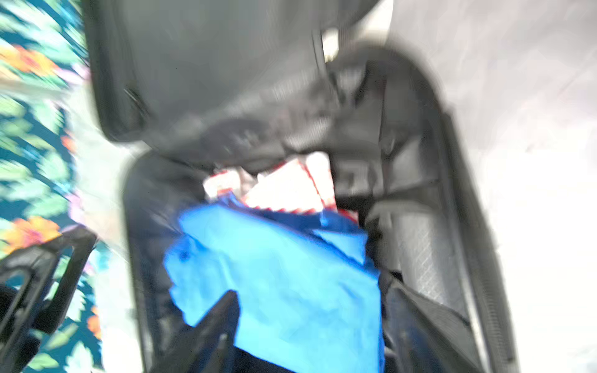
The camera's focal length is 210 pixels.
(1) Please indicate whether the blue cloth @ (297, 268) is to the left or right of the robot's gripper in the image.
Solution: left
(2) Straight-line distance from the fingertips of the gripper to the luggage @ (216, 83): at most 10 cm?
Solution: no
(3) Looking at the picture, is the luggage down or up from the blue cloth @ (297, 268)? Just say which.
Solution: up
